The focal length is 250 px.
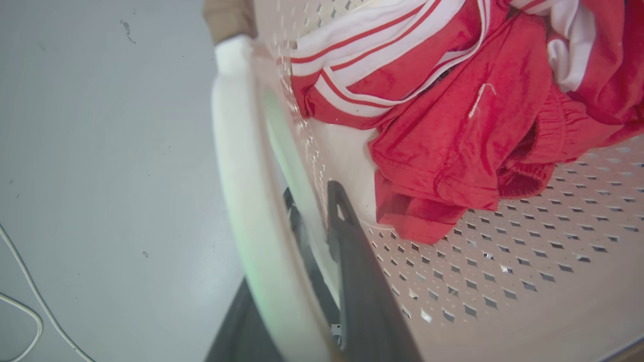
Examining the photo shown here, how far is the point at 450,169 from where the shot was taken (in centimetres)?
19.9

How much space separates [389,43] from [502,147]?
12.2 cm

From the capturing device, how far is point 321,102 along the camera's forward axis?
0.739 feet

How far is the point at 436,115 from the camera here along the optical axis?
19.8 cm

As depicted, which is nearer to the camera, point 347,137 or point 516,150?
point 516,150

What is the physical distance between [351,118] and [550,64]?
0.499ft

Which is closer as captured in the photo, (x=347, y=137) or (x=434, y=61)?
(x=434, y=61)

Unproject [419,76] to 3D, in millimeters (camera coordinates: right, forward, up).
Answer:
(81, 202, 80)

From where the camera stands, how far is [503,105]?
179 millimetres

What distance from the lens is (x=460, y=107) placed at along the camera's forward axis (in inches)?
7.52

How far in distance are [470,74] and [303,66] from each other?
133mm

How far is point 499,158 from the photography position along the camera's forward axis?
187 mm

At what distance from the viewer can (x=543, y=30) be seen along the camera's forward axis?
0.554 ft

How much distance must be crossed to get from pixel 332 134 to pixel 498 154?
14.0 centimetres

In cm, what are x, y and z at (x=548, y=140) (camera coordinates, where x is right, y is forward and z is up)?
(16.0, 16.7, 2.3)

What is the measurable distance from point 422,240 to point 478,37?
171mm

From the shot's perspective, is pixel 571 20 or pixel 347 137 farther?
pixel 347 137

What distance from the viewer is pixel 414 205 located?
222 mm

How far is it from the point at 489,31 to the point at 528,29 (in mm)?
25

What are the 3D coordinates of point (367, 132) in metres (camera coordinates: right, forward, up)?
(0.046, 0.245, 0.041)

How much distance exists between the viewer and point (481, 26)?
0.614 ft
